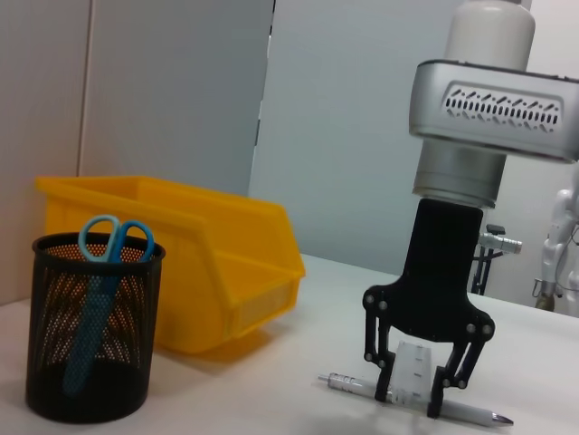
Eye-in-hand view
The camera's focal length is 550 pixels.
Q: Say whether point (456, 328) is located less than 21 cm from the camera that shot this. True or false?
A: false
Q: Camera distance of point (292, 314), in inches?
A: Somewhere near 23.8 in.
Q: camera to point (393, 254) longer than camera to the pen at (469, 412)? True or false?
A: true
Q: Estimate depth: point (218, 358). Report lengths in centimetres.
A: 46.6 cm or so.
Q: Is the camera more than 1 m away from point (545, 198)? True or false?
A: true
